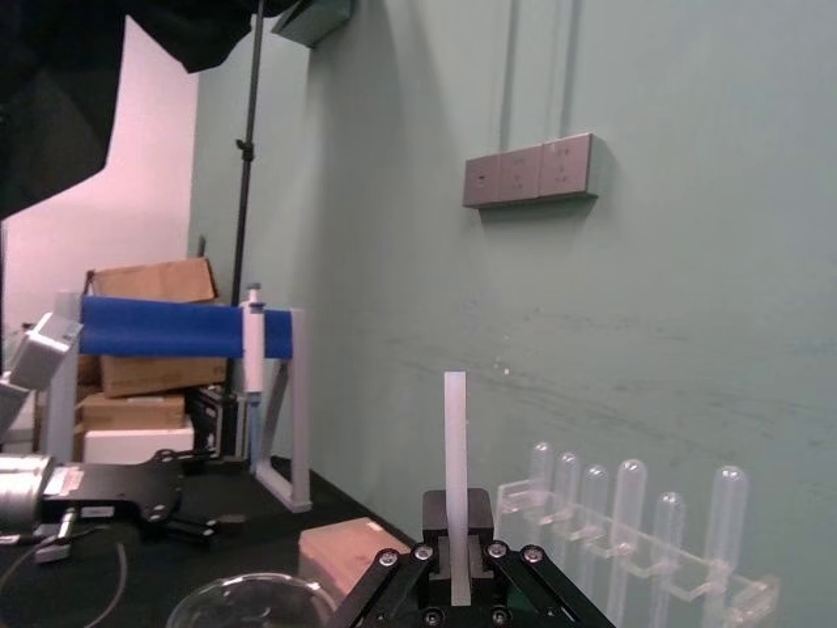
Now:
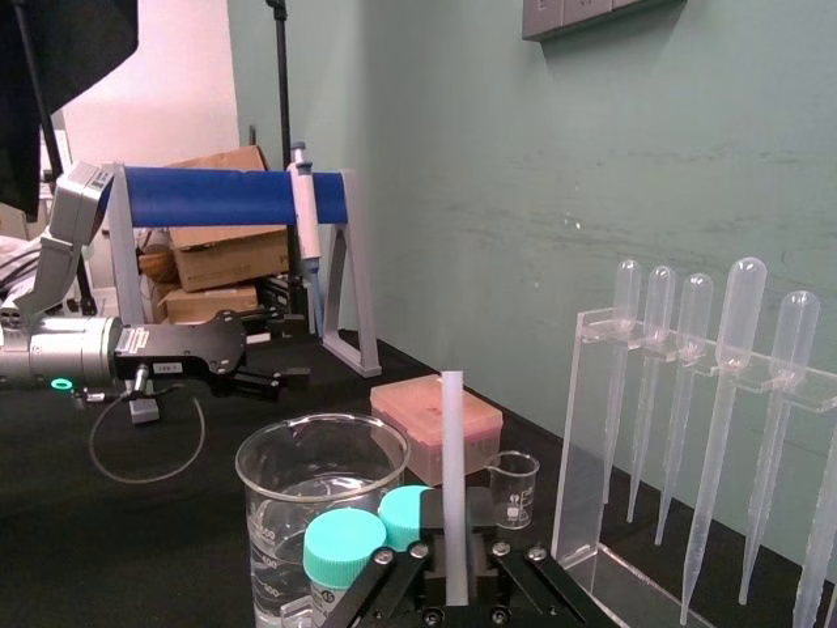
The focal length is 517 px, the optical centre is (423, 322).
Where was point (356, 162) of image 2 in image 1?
[304, 288]
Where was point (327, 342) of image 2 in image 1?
[260, 473]
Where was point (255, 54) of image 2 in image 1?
[216, 174]
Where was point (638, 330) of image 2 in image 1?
[550, 503]
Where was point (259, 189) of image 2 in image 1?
[211, 323]
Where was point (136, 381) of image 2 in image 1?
[62, 526]
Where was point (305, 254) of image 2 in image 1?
[248, 387]
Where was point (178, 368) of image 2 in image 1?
[109, 512]
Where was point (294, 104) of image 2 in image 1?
[248, 224]
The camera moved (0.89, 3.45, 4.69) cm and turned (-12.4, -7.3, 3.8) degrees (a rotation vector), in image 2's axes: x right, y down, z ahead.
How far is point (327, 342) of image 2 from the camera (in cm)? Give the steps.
Match in image 1: (260, 473)
Lens distortion: small
Corrected for the turn = (260, 473) rotated by (12.4, 7.3, -3.8) degrees = (341, 362)
Disparity in y = 362 − 342 = 20 px
Pixels from centre = 362 − 322 = 40 px
Depth = (focal length × move down − pixels from centre × move ahead) ÷ disparity = (517 × 3.45 − 40 × 4.69) ÷ 20 = (1783.65 − 187.6) ÷ 20 = 1596.05 ÷ 20 = 79.8 cm
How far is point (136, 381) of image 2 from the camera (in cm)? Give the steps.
Match in image 1: (62, 526)
Lens distortion: small
Corrected for the turn = (62, 526) rotated by (12.4, 7.3, -3.8) degrees = (179, 414)
Disparity in x = 179 − 136 = 43 px
Pixels from centre = 179 − 423 = -244 px
Depth = (focal length × move right − pixels from centre × move ahead) ÷ disparity = (517 × 0.89 − (-244) × 4.69) ÷ 43 = (460.13 − (-1144.36)) ÷ 43 = 1604.49 ÷ 43 = 37.3 cm
